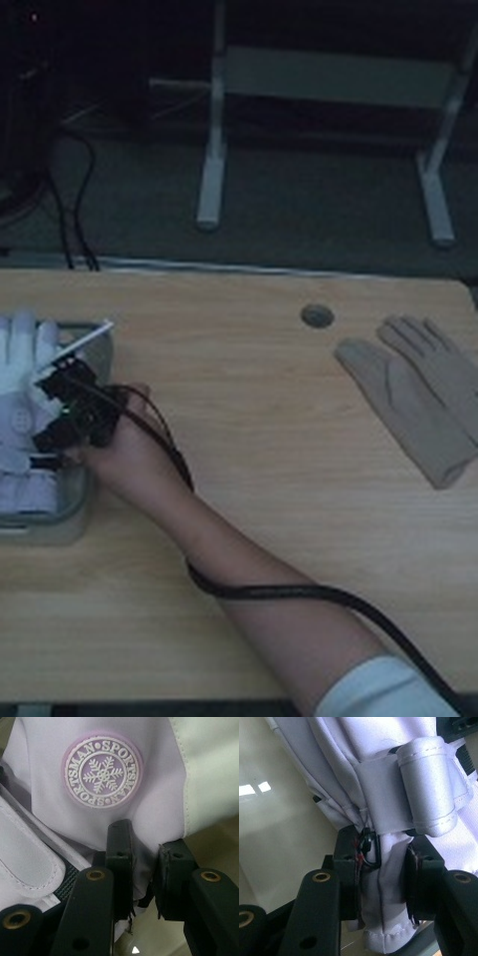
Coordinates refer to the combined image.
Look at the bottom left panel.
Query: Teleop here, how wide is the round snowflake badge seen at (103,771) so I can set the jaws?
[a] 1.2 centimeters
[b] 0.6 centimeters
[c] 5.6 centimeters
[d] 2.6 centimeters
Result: d
